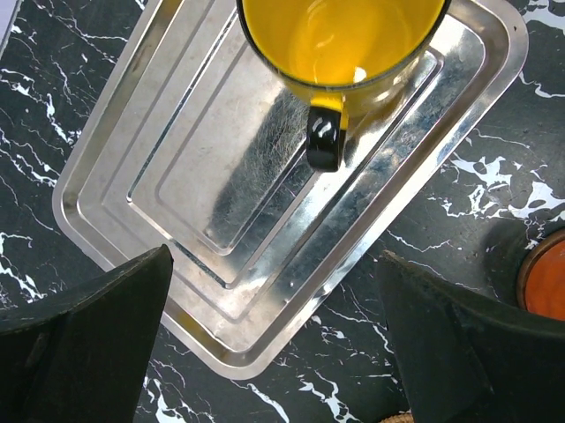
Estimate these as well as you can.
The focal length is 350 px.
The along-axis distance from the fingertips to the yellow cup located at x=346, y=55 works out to 0.098 m.
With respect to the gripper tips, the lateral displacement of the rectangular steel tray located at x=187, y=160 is 0.075 m left.
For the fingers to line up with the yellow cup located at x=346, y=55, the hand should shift 0.038 m right.
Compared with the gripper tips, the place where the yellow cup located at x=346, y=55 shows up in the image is higher.
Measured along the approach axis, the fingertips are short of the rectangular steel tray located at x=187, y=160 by 0.144 m.
